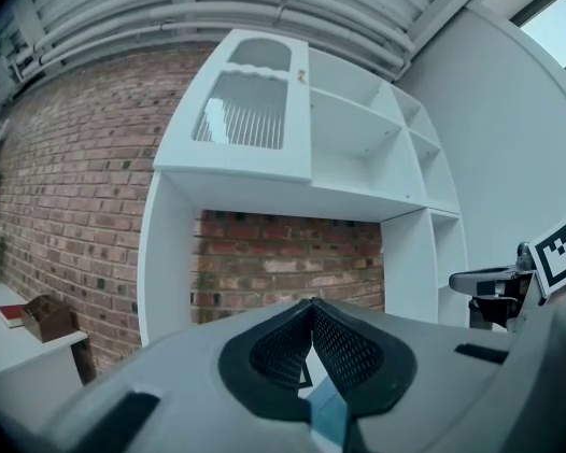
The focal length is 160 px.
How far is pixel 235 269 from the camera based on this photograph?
1.769ft

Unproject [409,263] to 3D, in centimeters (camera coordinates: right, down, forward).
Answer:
(42.1, 13.0, 44.8)

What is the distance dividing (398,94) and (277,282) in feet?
3.340

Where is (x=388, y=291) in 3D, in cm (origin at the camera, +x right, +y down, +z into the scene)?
(39.9, 25.6, 52.7)

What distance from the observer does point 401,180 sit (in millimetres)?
471

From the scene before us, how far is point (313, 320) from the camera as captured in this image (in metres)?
0.099

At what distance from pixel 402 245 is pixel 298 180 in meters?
0.460

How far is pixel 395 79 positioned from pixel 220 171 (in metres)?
1.597

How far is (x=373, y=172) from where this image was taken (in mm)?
617

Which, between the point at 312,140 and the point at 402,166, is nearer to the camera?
the point at 402,166

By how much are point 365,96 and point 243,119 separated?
698 mm

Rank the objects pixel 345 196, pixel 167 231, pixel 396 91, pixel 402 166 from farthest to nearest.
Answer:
pixel 396 91 → pixel 402 166 → pixel 345 196 → pixel 167 231

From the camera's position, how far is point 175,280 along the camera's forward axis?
34.7 centimetres

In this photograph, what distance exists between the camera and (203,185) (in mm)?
322

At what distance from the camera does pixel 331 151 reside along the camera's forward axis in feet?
2.051

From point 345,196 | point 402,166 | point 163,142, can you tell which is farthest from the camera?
point 402,166

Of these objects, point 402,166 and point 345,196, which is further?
point 402,166

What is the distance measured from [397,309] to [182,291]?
0.688m

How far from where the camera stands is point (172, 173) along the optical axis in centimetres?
26.9

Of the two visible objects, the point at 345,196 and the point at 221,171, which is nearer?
the point at 221,171

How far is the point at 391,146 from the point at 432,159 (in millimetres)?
282

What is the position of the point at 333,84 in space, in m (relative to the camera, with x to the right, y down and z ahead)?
(0.209, -0.646, 0.565)

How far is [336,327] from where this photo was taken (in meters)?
0.077
